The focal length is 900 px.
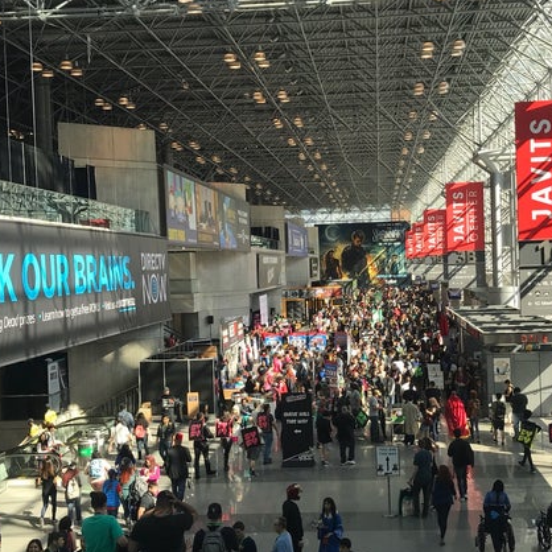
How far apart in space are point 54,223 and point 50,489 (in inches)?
207

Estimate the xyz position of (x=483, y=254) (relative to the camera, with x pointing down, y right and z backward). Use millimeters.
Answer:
(-986, 9401, -40225)

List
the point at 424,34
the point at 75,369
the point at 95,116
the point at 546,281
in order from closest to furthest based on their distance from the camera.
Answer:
the point at 546,281 → the point at 75,369 → the point at 424,34 → the point at 95,116

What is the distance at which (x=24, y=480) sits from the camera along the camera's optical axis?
16010 mm

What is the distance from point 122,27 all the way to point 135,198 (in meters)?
7.61

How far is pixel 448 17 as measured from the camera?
31.5 metres

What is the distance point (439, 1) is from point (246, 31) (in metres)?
6.68

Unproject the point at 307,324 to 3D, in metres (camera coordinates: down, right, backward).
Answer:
(2.57, 1.66, -47.75)

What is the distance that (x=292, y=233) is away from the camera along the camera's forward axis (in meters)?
63.1

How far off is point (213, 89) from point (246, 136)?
14.5 m

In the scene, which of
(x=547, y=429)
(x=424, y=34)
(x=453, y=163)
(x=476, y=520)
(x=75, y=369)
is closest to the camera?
(x=476, y=520)

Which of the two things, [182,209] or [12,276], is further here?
[182,209]

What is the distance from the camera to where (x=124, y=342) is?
27.2 m

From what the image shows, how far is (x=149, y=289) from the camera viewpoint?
23.3 metres

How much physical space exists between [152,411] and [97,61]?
1688 cm

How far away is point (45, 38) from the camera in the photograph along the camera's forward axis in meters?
30.4

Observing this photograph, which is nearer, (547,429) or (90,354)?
(547,429)

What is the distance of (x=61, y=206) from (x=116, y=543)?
11726mm

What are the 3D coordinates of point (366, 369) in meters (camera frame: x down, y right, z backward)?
(2.67, 2.60, -25.63)

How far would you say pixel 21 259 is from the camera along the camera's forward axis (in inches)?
568

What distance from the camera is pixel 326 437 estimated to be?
1723 cm

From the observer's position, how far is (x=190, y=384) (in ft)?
76.6

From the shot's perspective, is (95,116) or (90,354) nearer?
(90,354)
